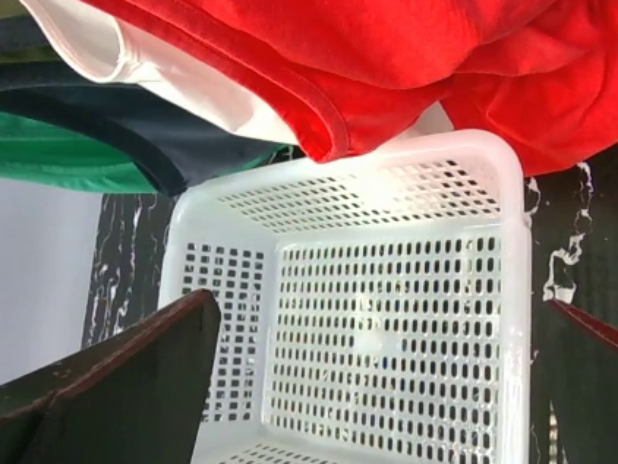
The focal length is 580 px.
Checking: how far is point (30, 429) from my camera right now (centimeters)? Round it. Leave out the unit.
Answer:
8
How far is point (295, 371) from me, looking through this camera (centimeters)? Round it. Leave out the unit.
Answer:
54
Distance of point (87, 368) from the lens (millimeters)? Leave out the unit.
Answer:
99
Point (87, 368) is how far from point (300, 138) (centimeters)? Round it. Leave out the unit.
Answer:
25
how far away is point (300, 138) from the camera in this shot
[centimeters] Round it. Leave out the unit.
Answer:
34
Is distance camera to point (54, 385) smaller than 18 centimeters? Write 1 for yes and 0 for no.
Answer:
1
